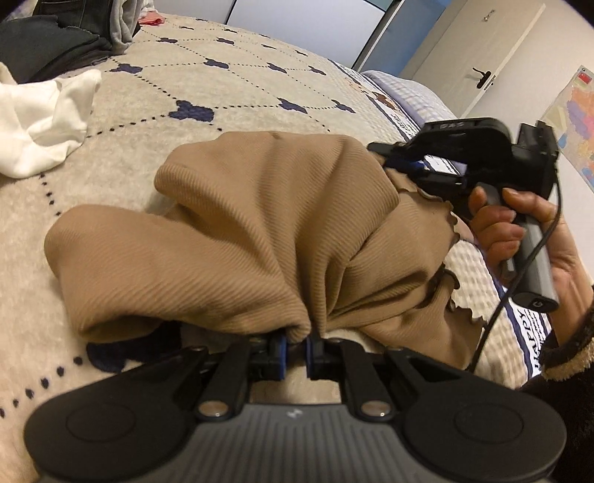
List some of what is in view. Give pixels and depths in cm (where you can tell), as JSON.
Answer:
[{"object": "tan ribbed garment", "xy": [260, 230], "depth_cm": 13.0}, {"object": "beige blanket", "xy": [230, 93], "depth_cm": 37.6}, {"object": "crumpled white cloth", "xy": [41, 123]}]

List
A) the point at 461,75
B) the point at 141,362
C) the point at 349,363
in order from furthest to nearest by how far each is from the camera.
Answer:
the point at 461,75 → the point at 141,362 → the point at 349,363

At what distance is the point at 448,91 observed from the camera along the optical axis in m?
1.697

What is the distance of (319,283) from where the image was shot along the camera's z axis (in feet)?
0.461

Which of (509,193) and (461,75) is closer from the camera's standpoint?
(509,193)

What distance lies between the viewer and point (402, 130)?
0.685m

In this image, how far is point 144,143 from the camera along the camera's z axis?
0.229m

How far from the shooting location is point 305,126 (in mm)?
399

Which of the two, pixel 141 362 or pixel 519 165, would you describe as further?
pixel 519 165

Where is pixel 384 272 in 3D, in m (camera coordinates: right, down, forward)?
(0.053, 0.007, 0.160)

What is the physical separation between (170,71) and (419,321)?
519mm

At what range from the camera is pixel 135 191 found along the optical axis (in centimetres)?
19.3

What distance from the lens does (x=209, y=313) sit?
0.368 feet

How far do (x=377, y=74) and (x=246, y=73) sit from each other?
101.4 cm

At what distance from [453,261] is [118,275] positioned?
391mm

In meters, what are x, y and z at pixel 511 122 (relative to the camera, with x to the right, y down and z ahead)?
(1.540, -0.990, 1.328)

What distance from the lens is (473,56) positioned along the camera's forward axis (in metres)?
1.395

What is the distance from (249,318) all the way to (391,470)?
89 mm
